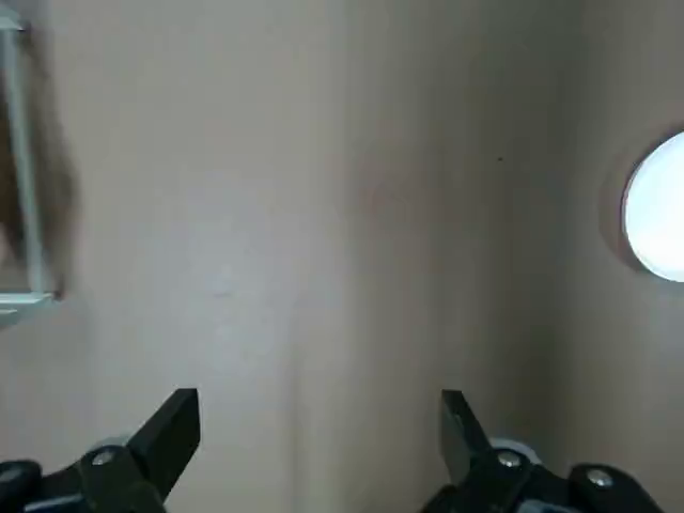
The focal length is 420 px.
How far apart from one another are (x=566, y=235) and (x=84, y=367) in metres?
0.615

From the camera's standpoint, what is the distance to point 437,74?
18.34 inches

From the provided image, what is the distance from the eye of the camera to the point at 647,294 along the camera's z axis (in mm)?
527

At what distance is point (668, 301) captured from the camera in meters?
0.530

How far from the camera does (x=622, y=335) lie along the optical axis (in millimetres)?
535

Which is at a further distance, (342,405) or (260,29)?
(342,405)

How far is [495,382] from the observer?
538mm

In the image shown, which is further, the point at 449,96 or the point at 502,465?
the point at 449,96

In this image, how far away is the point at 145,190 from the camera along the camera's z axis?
472 mm

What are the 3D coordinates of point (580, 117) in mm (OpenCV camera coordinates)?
(278, -171, 482)

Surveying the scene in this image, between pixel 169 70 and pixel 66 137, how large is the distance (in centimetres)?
13.8

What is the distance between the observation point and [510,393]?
542mm

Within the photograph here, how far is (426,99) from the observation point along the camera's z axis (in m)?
0.470

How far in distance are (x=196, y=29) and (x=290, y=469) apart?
543 mm

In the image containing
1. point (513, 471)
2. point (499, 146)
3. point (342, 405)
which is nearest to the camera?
point (513, 471)

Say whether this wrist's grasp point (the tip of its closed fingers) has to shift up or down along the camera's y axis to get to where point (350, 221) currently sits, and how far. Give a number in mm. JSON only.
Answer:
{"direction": "up", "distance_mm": 99}

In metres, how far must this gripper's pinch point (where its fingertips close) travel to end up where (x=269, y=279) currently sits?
0.353

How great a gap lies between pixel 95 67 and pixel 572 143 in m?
0.547

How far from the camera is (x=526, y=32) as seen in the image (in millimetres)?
462

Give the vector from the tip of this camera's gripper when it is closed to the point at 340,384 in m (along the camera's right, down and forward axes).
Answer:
(0.004, 0.104, 0.371)

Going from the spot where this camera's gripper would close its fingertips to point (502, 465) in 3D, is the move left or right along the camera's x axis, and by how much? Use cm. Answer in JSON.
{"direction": "right", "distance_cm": 4.4}

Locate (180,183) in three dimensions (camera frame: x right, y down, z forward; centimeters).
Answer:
(-18.7, -9.1, 47.3)

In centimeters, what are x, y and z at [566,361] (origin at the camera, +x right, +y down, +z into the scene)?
(29.1, 13.0, 53.8)

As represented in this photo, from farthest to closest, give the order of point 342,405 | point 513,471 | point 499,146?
point 342,405
point 499,146
point 513,471

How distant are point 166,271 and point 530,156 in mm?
452

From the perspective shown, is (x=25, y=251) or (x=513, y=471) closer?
(x=513, y=471)

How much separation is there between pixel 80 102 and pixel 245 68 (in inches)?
7.27
